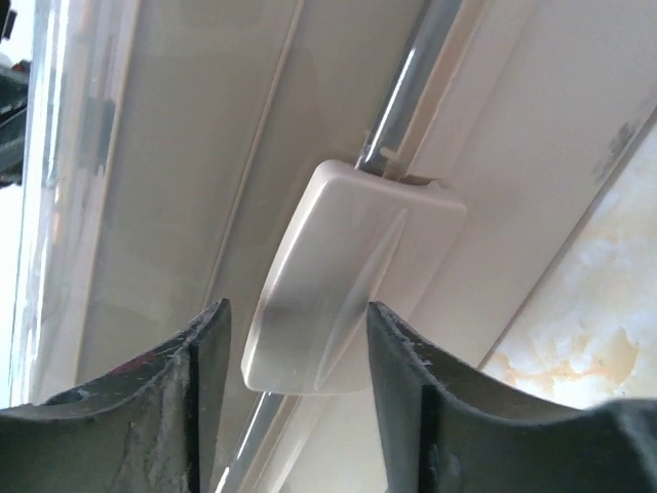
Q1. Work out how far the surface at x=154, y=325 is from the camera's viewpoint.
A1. Estimated at 17.6 centimetres.

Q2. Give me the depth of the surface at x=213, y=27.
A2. 12.0 centimetres.

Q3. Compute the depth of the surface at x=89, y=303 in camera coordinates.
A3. Depth: 16.3 centimetres.

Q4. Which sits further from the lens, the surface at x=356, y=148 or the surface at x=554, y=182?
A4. The surface at x=554, y=182 is deeper.

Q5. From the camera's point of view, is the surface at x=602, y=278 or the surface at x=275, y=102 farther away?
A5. the surface at x=602, y=278

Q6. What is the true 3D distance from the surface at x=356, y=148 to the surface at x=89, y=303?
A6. It's about 11.4 centimetres.

